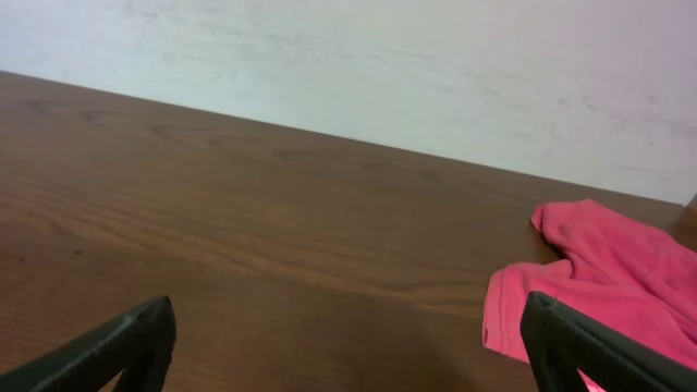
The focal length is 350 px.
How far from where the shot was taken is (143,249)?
319mm

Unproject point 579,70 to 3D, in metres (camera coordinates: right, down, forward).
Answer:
(0.344, -0.183, 0.514)

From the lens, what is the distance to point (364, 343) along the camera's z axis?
0.28 meters

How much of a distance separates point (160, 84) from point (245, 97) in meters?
0.15

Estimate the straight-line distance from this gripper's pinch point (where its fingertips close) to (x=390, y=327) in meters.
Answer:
0.21

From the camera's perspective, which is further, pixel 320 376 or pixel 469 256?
pixel 469 256

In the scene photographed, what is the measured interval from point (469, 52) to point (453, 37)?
34 millimetres

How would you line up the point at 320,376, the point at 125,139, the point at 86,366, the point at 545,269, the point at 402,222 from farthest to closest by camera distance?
1. the point at 125,139
2. the point at 402,222
3. the point at 545,269
4. the point at 320,376
5. the point at 86,366

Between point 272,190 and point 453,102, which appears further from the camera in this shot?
point 453,102

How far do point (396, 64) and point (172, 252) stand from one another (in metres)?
0.41

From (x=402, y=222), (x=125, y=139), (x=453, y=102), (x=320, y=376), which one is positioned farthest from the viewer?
(x=453, y=102)

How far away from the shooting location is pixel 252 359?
0.25m

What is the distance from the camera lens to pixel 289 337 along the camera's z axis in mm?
270

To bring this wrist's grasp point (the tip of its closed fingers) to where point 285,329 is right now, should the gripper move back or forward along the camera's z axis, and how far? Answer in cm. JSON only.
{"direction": "forward", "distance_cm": 18.1}

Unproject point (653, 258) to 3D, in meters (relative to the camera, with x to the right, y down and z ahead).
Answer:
(0.347, 0.072, 0.393)

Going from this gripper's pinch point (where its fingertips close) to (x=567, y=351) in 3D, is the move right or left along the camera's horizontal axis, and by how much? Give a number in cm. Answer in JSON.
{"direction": "right", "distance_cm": 4.9}

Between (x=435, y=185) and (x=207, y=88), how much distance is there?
408 millimetres

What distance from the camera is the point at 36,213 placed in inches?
13.24

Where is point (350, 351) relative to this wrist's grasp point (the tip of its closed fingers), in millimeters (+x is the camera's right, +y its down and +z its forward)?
(4, 84, 173)

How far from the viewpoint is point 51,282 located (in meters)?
0.28

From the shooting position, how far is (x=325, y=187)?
1.509ft

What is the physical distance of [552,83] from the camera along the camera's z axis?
52.7 cm

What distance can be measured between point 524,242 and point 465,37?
0.30 meters

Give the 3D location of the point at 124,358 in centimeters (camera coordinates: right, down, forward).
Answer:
(-4.7, 3.5, 7.5)

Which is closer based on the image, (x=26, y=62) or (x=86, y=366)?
(x=86, y=366)

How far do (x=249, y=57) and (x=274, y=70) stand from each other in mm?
44

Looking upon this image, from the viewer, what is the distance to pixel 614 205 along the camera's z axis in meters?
0.56
